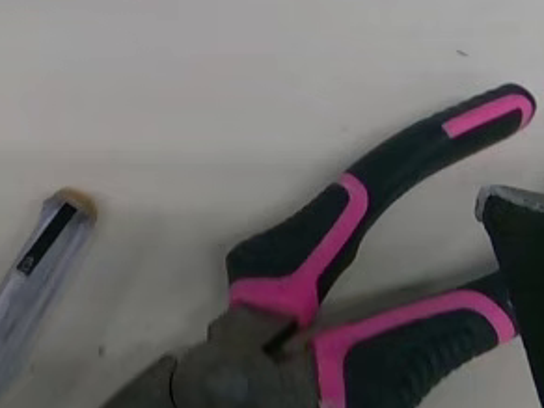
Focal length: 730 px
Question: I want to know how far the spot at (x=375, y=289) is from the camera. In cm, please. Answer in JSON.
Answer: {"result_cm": 18.7}

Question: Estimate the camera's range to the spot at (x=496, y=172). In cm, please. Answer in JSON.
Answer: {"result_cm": 21.3}

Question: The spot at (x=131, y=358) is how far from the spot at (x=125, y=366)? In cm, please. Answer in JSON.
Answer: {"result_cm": 0.2}

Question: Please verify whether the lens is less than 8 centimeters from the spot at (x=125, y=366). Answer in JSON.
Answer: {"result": false}

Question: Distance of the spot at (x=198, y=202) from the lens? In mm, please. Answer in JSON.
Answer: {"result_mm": 200}

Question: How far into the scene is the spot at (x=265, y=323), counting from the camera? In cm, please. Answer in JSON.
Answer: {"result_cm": 15.7}

